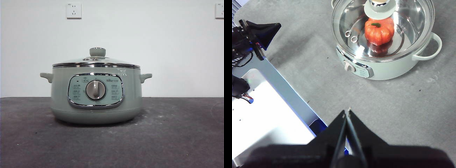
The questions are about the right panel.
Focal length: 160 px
### If you measured from the camera, would the point at (435, 132) or the point at (313, 143) be closer?
The closer one is the point at (313, 143).

### Estimate depth: the lid at (407, 21).
Close to 445 millimeters.

### What's the depth of the point at (441, 54) in this frame?
Roughly 458 millimeters from the viewpoint.

### How far is the point at (435, 132) to the orange pumpkin at (379, 31)?
Roughly 292 millimeters.

### the depth at the point at (422, 85)?
442 millimeters or so.

### Where along the depth axis is the orange pumpkin at (379, 31), counting from the camera?
The camera is 399 millimeters from the orange pumpkin at (379, 31).

### Looking at this photo, is the point at (233, 43) or the point at (322, 71) farther from where the picture was taken?
The point at (322, 71) is more distant.

### What distance is there between the lid at (407, 21) and the point at (322, 71)?
approx 291 millimeters

